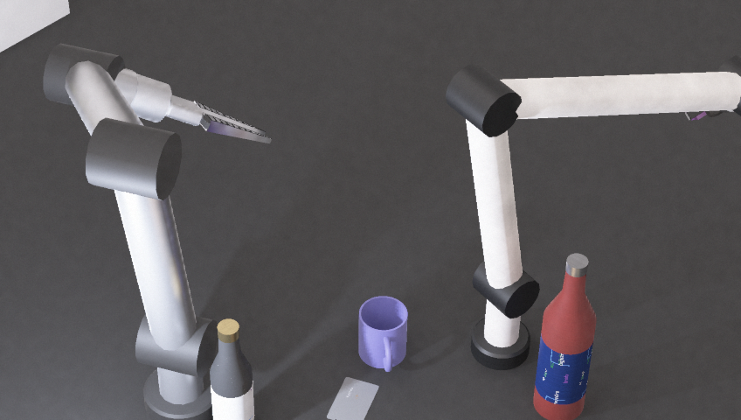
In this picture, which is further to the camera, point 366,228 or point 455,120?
point 455,120

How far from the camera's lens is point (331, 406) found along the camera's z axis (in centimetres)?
259.7

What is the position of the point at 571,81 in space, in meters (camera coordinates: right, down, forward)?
(0.266, -0.170, 2.308)

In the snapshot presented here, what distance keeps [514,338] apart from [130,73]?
0.701 meters

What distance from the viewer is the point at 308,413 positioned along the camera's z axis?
101.89 inches

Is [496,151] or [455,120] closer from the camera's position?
[496,151]

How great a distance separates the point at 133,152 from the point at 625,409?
90.2 cm

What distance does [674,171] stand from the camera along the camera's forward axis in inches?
117.65

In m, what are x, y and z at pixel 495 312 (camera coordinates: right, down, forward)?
(0.187, 0.153, 2.595)

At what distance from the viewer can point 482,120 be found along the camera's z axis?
224.2 centimetres

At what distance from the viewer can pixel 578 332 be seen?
2.452 m

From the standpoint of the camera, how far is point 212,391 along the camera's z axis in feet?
8.106

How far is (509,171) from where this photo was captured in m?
2.374

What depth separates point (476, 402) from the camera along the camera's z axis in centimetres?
260.7

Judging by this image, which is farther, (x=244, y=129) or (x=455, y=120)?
(x=455, y=120)

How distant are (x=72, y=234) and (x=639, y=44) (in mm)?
1121

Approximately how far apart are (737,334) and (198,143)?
0.978 meters
